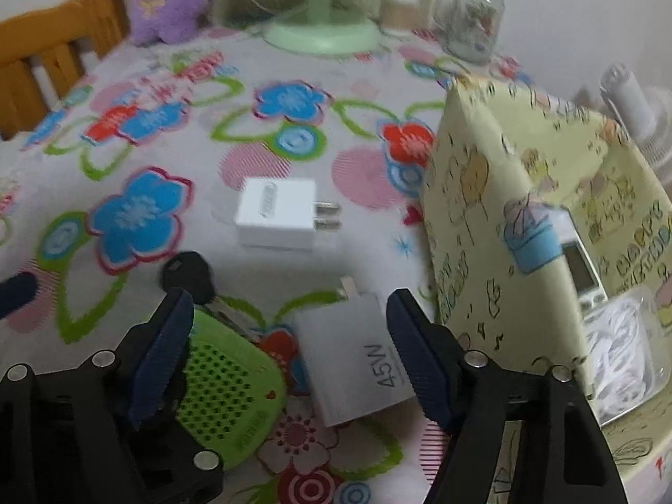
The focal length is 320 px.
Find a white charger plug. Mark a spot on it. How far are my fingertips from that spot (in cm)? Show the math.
Where the fingertips would meet: pixel (292, 298), depth ≈ 12.9 cm
White charger plug: pixel (279, 213), depth ≈ 18.3 cm
Forward = object depth - fingertip depth = 18.3 - 12.9 = 5.4 cm
Right of the fingertips ≈ -0.7 cm
Down from the fingertips ≈ -3.4 cm
Straight-line distance = sqrt(forward^2 + right^2 + down^2) = sqrt(5.4^2 + (-0.7)^2 + (-3.4)^2) = 6.4 cm
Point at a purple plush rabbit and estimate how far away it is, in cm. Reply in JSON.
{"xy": [168, 0], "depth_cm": 37.3}
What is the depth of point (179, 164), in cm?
24.5
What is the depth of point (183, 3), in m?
0.382
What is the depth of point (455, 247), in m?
0.140
